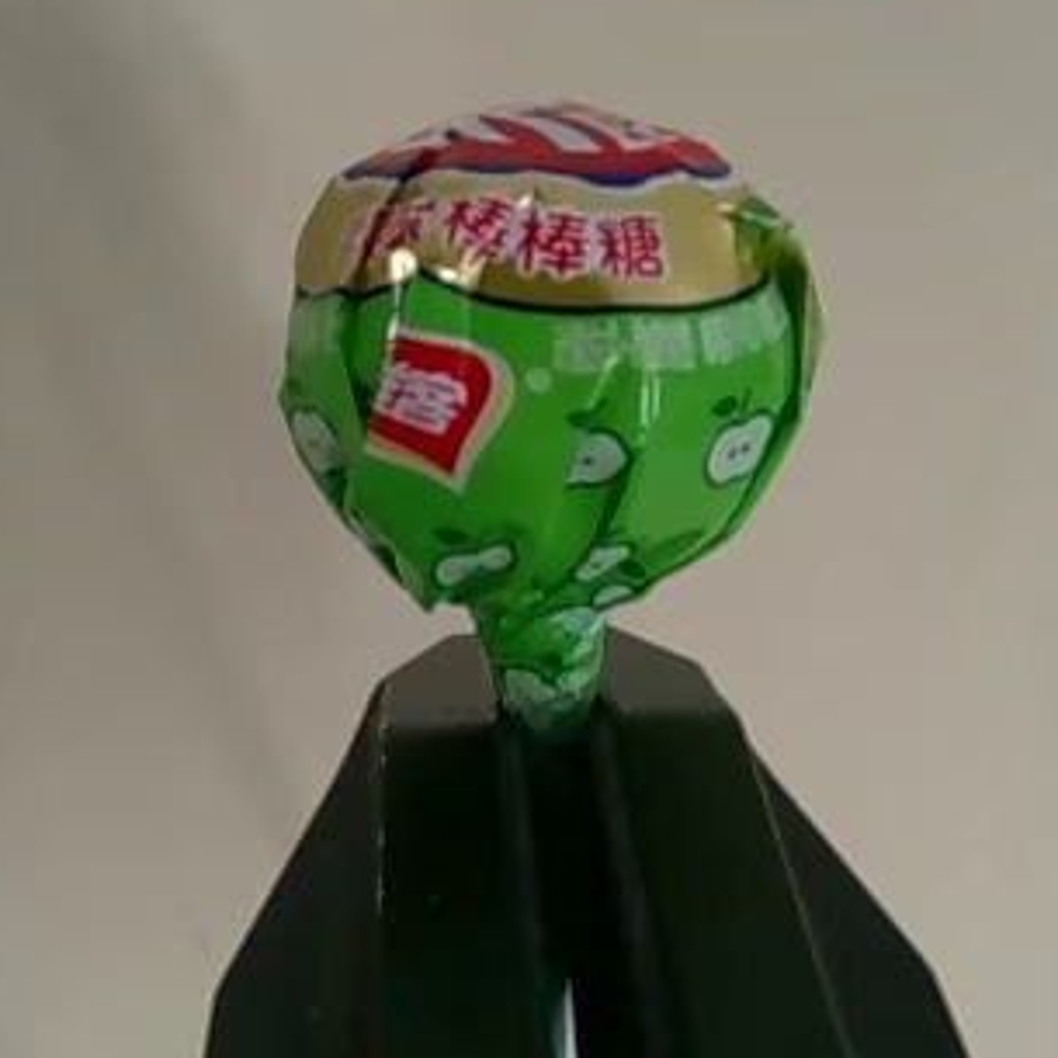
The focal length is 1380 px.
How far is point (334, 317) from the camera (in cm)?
7.3
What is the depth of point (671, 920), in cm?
6.6
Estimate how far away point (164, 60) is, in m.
0.135
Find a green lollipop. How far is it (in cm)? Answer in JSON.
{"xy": [549, 390], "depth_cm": 6.9}
